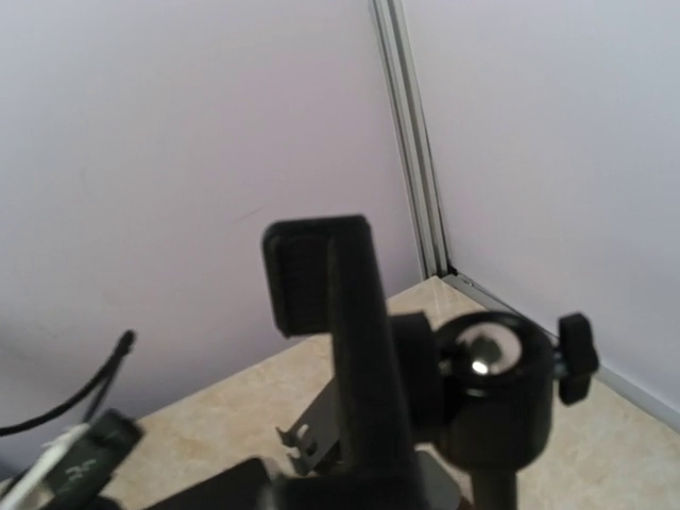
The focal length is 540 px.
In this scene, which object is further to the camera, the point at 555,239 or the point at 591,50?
the point at 555,239

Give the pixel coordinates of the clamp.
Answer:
(320, 281)

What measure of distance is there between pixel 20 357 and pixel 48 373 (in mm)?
41

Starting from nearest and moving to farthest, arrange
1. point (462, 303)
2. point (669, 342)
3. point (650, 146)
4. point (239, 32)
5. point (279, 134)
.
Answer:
point (650, 146) → point (669, 342) → point (239, 32) → point (279, 134) → point (462, 303)

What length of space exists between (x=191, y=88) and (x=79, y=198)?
0.177 m

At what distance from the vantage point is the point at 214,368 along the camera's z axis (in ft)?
2.379

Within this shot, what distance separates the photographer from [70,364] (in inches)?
24.89

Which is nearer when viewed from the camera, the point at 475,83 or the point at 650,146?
the point at 650,146

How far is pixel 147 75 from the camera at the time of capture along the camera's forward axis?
22.13 inches

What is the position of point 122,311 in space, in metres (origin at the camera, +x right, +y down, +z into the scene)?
(-0.262, 0.070, 0.641)

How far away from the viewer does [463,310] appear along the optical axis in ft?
2.260

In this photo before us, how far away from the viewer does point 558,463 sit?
1.489 ft

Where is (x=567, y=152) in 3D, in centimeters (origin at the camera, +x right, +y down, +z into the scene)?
(22.6, -10.0, 49.6)

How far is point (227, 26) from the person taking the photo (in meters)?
0.581

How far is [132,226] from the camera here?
61.2 cm

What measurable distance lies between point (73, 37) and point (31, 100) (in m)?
0.080

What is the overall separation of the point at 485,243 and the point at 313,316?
2.012ft

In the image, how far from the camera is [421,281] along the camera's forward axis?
0.836 meters
